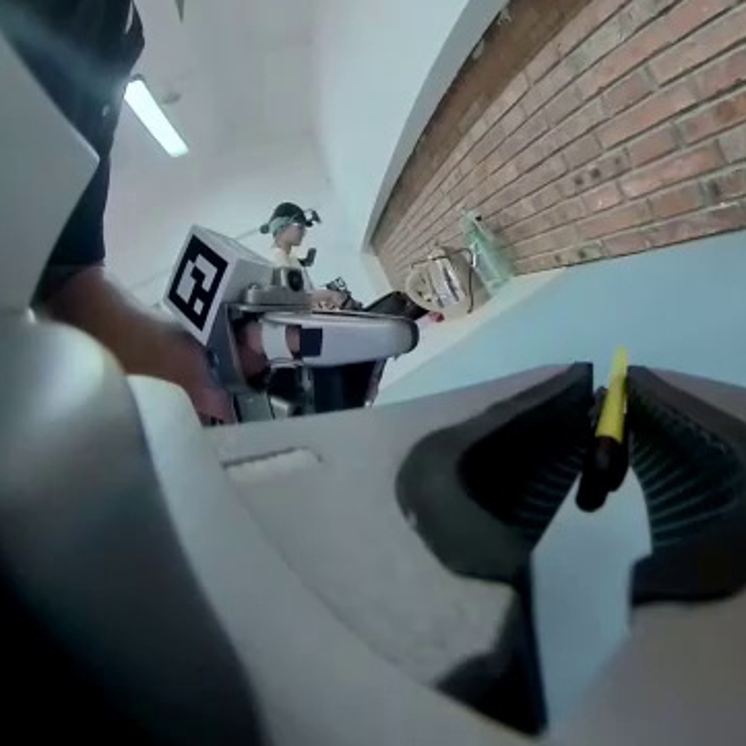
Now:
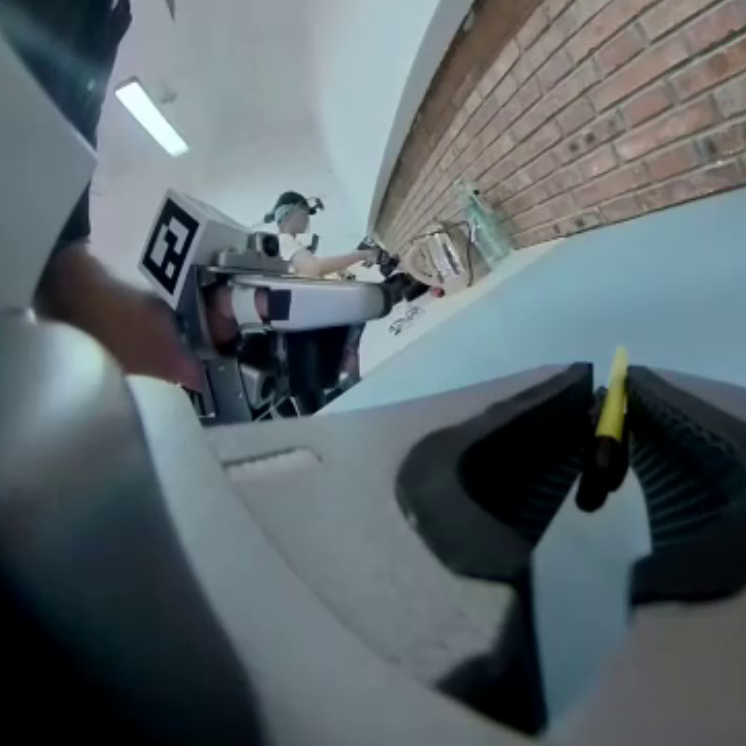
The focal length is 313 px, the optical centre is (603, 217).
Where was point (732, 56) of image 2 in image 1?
[739, 104]
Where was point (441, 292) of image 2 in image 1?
[440, 317]
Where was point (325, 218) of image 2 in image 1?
[321, 230]
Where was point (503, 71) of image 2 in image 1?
[511, 101]
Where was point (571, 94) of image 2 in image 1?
[578, 129]
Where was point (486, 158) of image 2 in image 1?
[490, 184]
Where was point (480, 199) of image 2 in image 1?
[482, 225]
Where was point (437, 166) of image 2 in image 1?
[438, 187]
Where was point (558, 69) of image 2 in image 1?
[567, 104]
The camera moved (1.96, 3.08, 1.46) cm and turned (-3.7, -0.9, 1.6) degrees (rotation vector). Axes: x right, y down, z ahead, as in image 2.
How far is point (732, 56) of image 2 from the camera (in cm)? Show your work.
In image 1: (739, 104)
Lens distortion: too large to triangulate
Estimated depth ~ 42.9 cm
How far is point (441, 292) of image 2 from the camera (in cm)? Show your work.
In image 1: (440, 317)
Lens distortion: too large to triangulate
Estimated depth ~ 88.0 cm
